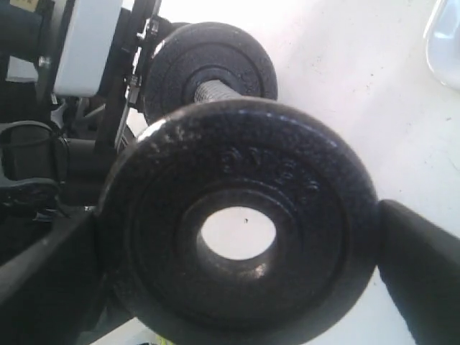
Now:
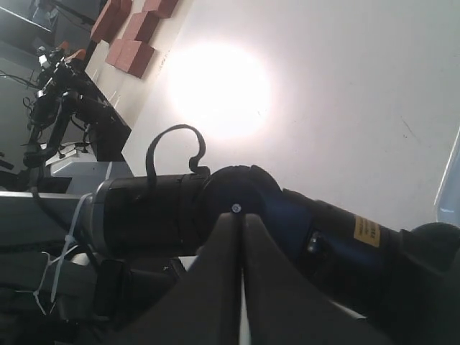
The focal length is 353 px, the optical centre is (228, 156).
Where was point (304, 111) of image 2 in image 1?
out of view
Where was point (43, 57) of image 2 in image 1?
out of view
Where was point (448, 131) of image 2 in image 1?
out of view
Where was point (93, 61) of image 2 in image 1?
out of view
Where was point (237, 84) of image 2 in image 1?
out of view
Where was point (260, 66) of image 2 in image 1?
out of view
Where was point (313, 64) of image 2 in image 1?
out of view
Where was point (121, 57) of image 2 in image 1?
out of view
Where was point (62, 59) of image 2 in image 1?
out of view
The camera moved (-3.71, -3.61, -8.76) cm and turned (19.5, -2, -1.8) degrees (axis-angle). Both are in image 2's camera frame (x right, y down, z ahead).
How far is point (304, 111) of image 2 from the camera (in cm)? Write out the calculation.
Match in image 1: out of view, so can't triangulate
Depth ≈ 53.7 cm
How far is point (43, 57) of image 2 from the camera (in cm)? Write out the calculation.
Match in image 1: out of view, so can't triangulate
Depth ≈ 143.1 cm
